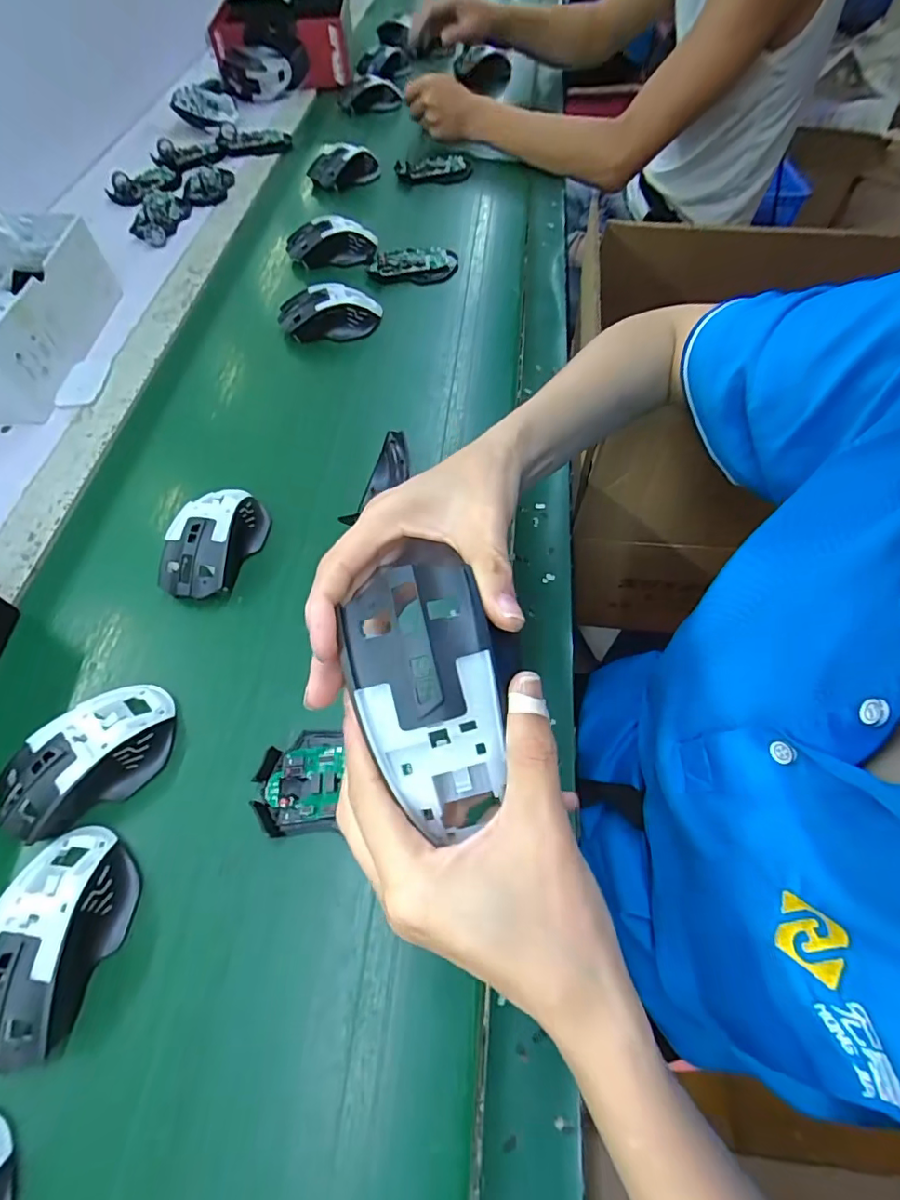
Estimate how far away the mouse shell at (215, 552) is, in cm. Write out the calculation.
Opposite edges: (163, 543), (265, 543)
Actual size ≈ 8.5 cm
Apparent size = 265 − 163 = 102 px
Focal length ≈ 530 px
Distance from the camera = focal length × actual size ÷ apparent size = 530 × 8.5 ÷ 102 = 44.2 cm
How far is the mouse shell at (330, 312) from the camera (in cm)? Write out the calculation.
Opposite edges: (278, 314), (383, 312)
Actual size ≈ 12.0 cm
Apparent size = √((383 − 278)² + (314 − 312)²) = 105 px
Distance from the camera = focal length × actual size ÷ apparent size = 530 × 12.0 ÷ 105 = 60.6 cm
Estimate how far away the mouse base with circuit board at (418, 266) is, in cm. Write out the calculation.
Opposite edges: (367, 268), (458, 265)
Actual size ≈ 11.5 cm
Apparent size = √((458 − 367)² + (268 − 265)²) = 91 px
Distance from the camera = focal length × actual size ÷ apparent size = 530 × 11.5 ÷ 91 = 67.0 cm
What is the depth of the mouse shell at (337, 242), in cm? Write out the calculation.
Opposite edges: (285, 245), (378, 240)
Actual size ≈ 12.0 cm
Apparent size = √((378 − 285)² + (245 − 240)²) = 93 px
Distance from the camera = focal length × actual size ÷ apparent size = 530 × 12.0 ÷ 93 = 68.4 cm
